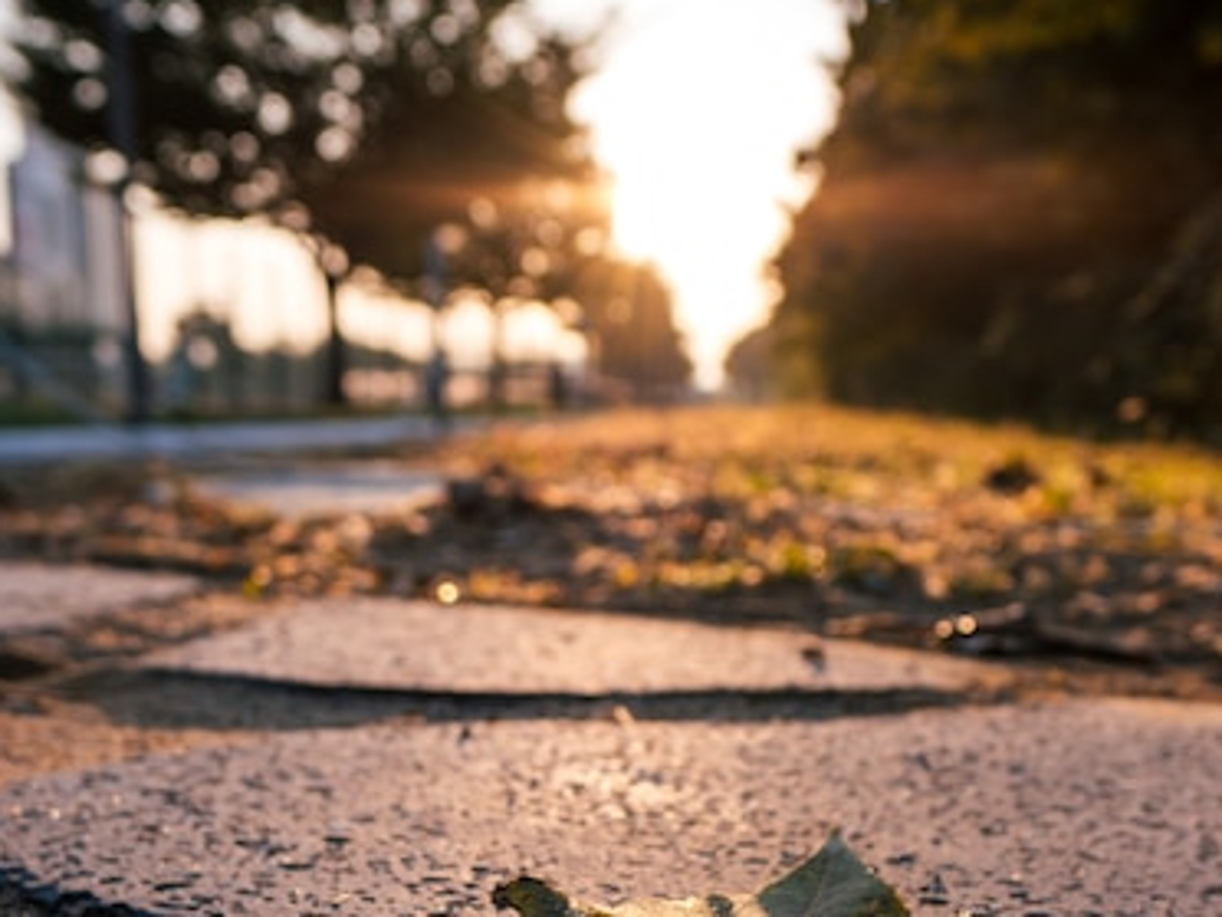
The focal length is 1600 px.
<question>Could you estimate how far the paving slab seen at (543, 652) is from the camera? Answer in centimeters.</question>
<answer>75.1 cm</answer>
